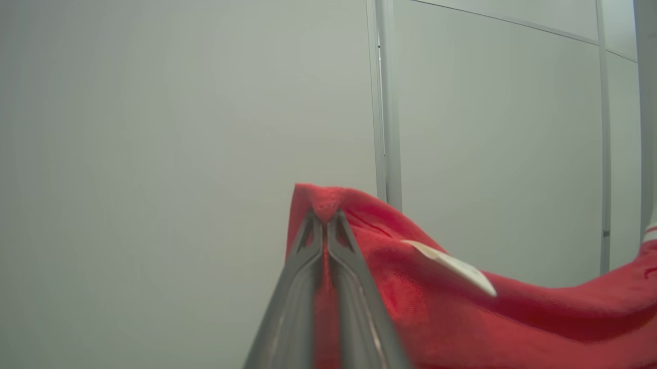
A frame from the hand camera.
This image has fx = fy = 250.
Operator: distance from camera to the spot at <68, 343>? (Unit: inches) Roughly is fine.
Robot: 15 inches, roughly.
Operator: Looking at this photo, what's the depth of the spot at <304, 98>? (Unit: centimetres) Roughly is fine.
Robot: Looks like 47 centimetres.
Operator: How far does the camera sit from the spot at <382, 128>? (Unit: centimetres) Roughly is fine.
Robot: About 52 centimetres.
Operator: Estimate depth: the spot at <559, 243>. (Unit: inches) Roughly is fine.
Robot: 28 inches from the camera.
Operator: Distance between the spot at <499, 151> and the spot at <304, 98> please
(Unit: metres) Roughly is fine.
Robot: The distance is about 0.49 metres.
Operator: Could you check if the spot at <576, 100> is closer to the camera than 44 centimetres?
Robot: no
